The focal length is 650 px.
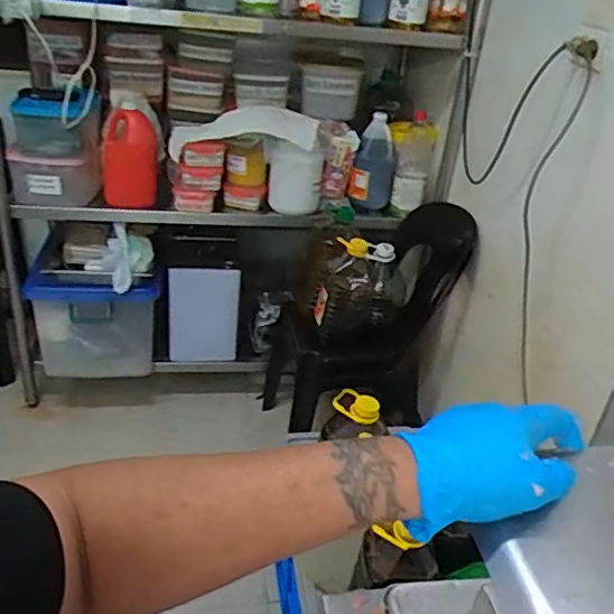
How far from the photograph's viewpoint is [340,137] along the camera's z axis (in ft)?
5.932

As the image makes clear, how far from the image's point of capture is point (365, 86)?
2.045m

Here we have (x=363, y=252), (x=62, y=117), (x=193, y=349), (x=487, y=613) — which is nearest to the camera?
(x=487, y=613)

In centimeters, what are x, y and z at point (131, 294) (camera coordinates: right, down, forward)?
(-48.4, -3.6, 178.3)

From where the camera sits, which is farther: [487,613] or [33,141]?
[33,141]

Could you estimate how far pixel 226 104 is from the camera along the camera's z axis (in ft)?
6.046

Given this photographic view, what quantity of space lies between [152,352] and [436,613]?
1441 millimetres

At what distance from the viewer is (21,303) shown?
1842mm

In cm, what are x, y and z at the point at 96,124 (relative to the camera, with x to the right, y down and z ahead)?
(-53.6, -46.4, 164.8)

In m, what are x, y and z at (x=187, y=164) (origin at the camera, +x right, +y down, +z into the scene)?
(-0.309, -0.369, 1.671)

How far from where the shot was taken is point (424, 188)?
1.865 m

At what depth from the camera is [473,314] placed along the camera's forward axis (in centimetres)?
173.1

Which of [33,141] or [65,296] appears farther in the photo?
[65,296]

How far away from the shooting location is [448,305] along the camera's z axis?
1720 millimetres

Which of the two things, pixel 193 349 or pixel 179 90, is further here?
pixel 193 349

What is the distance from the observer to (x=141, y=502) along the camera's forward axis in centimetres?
38.0

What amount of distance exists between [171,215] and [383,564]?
108.9cm

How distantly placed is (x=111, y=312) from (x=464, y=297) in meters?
0.994

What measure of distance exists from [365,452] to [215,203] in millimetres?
1389

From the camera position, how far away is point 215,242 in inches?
76.57

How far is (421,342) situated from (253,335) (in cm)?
60.0

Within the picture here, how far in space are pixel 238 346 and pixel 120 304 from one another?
1.313 ft

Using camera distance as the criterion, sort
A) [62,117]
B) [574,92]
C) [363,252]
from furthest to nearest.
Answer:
1. [363,252]
2. [62,117]
3. [574,92]
